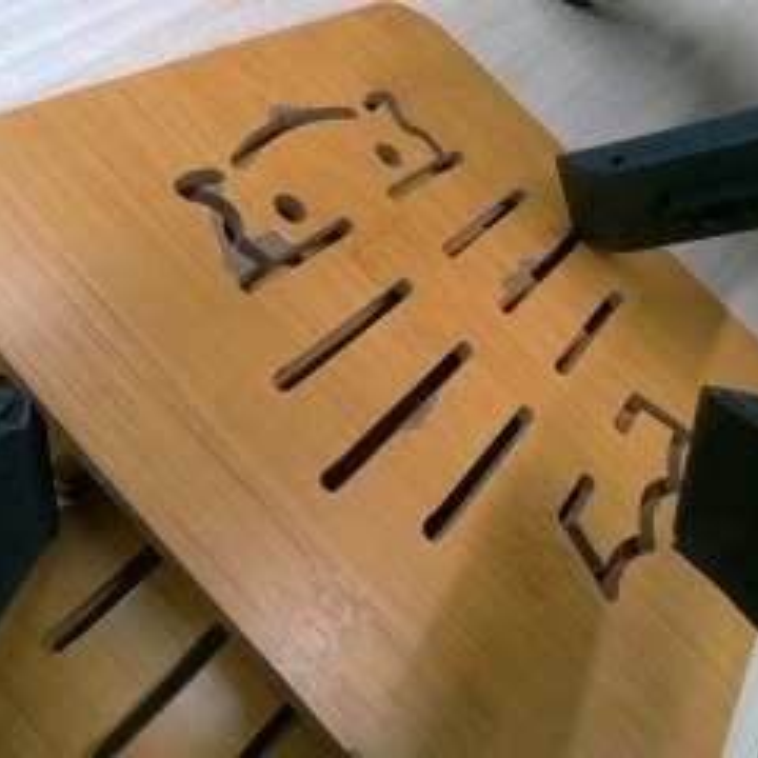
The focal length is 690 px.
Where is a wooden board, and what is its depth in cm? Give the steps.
Position in the image: (108, 213)
Opposite edges: (93, 88), (727, 722)
Apparent size = √((727 - 93)² + (722 - 88)²) = 897 px
Actual size ≈ 14.3 cm
Depth = focal length × actual size / apparent size = 690 × 14.3 / 897 = 11.0 cm
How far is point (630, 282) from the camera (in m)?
0.148
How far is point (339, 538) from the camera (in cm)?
9.3
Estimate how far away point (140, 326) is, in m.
0.096
